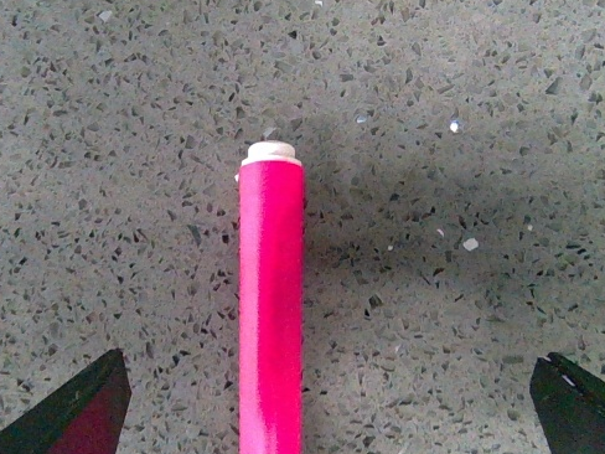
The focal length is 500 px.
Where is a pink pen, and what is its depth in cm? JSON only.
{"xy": [270, 174], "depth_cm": 11.5}
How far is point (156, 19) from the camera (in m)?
0.134
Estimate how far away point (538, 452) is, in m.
0.119
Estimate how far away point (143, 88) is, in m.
0.133
